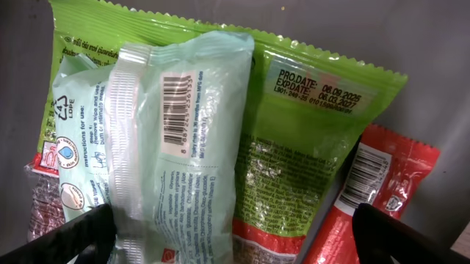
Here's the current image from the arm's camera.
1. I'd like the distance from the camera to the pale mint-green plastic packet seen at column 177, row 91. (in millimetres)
73mm from the camera.
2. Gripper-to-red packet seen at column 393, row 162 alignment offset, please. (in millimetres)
Move 71mm to the right and 14mm up to align with the red packet seen at column 393, row 162.
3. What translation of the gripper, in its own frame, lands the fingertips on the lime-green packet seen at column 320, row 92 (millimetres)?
In the gripper's own frame, the offset from the fingertips to the lime-green packet seen at column 320, row 92 is 31mm to the right, 48mm up and 10mm forward.
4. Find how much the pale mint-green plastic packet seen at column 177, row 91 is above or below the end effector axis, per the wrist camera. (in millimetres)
Just 51mm up.
